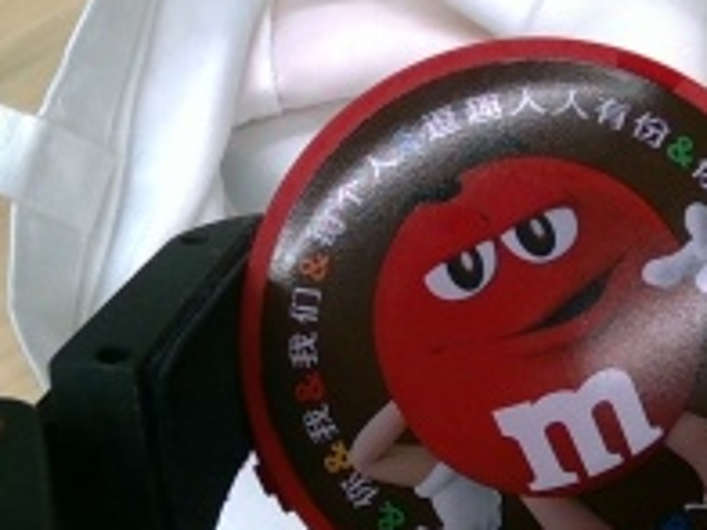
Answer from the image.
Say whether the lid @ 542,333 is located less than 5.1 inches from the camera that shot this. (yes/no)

Yes

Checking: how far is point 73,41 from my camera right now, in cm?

~22.6 centimeters

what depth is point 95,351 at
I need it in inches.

~2.8 inches

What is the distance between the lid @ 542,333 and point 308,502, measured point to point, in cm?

~2.8 centimeters

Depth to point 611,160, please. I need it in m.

~0.070 meters

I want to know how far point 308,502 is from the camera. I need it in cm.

~7.6 centimeters

